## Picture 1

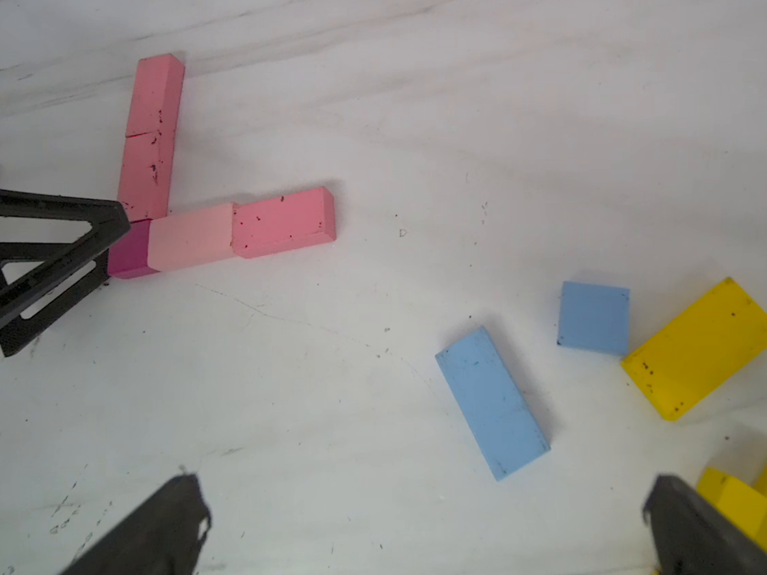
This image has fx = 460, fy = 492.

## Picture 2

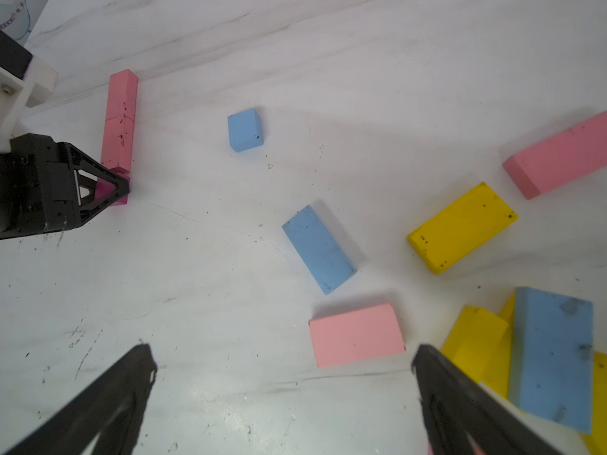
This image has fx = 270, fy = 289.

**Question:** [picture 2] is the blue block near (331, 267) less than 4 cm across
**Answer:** Yes

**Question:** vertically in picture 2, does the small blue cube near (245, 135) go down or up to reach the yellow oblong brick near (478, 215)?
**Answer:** Down

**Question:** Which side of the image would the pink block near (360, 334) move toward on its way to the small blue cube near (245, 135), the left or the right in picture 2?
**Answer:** Left

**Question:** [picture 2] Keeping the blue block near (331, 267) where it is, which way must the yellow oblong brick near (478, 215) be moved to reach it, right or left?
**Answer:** Left

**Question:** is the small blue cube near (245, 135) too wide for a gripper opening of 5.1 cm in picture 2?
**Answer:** No

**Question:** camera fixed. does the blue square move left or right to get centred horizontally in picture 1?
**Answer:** Left

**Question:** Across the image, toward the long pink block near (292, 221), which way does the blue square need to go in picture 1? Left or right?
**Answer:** Left

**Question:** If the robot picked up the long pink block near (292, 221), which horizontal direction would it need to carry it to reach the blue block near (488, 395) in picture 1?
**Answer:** Right

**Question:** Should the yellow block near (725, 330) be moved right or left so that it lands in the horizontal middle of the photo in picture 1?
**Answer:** Left

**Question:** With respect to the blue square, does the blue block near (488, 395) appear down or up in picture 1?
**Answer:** Down

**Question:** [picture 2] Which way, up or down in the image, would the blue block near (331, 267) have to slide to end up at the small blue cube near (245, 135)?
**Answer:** Up

